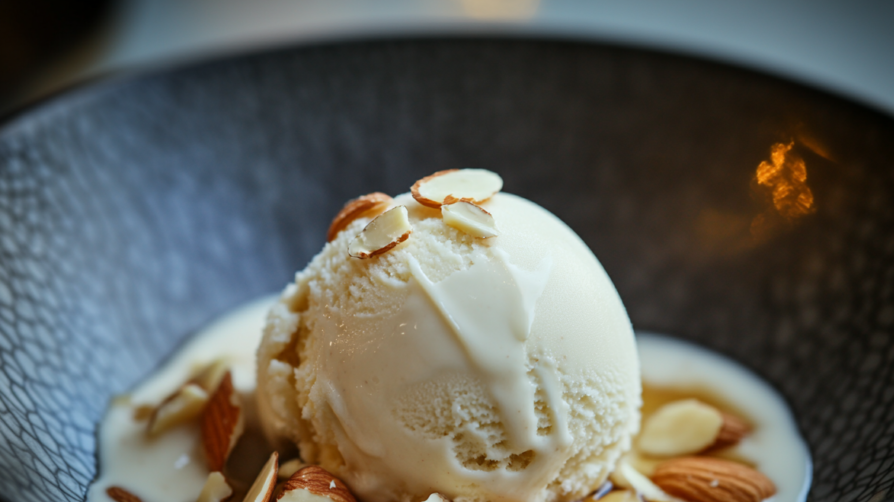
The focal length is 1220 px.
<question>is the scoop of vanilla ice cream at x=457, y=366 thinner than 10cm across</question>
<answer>yes</answer>
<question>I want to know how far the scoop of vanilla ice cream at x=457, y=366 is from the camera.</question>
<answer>about 17.9cm</answer>
